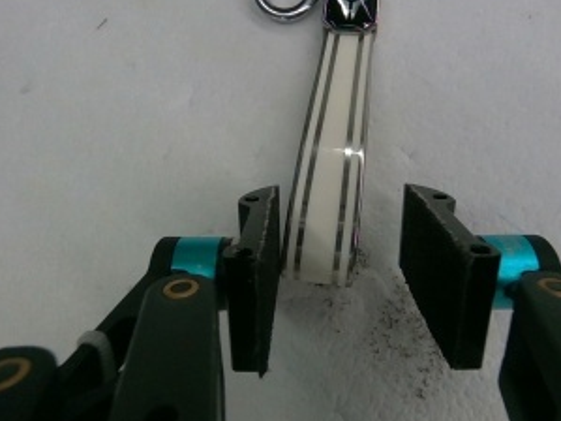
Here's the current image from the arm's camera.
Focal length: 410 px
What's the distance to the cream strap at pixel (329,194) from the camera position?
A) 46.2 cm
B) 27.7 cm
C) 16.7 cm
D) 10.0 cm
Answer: D) 10.0 cm
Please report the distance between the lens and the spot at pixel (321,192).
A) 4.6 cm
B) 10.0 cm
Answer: B) 10.0 cm
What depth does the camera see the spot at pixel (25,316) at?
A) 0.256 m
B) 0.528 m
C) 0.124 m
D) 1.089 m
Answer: C) 0.124 m
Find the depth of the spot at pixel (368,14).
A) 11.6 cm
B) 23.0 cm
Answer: A) 11.6 cm
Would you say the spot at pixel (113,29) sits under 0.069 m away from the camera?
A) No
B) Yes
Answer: A) No
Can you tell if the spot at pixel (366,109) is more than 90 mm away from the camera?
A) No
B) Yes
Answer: B) Yes
